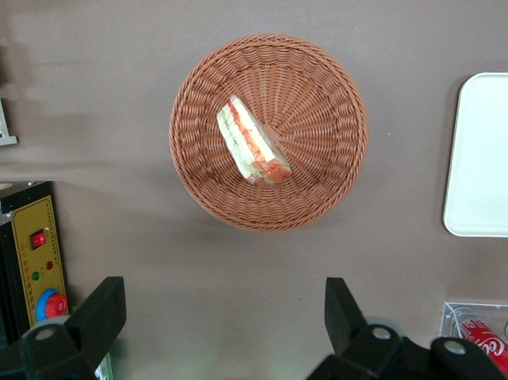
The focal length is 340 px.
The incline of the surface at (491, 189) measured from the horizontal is 0°.
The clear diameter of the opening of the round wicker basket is 27 cm.
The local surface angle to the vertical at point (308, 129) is 88°.
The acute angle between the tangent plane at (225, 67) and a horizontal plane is 56°.
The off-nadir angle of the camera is 15°.
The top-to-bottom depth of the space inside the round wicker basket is 4 cm.
